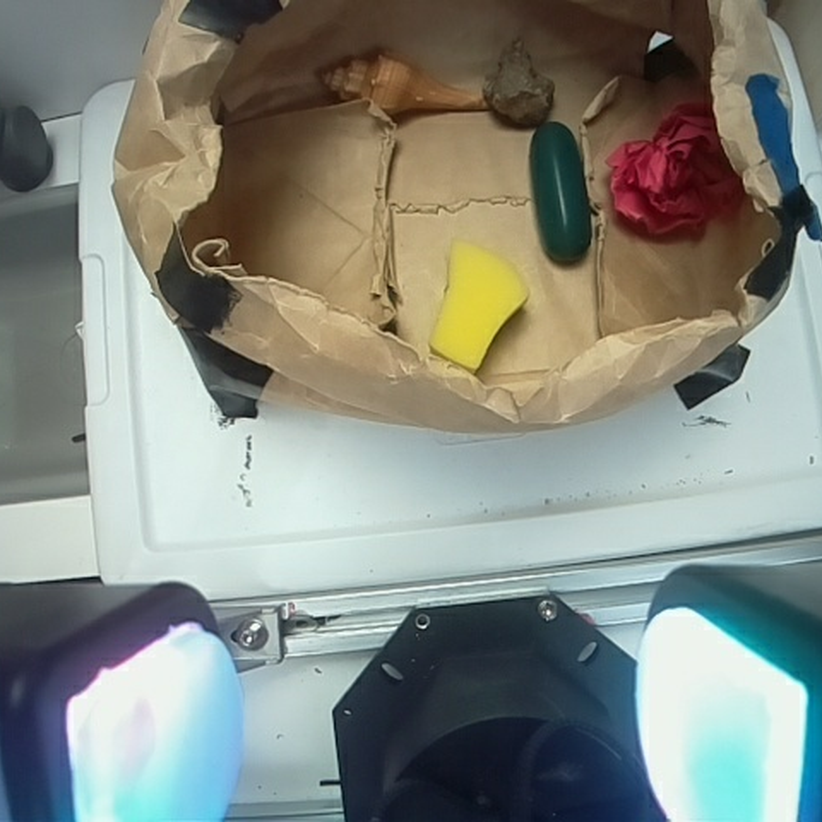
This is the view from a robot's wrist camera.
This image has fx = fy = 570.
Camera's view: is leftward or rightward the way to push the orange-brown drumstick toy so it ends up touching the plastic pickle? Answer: Rightward
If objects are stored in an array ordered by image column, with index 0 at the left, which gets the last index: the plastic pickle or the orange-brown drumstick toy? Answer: The plastic pickle
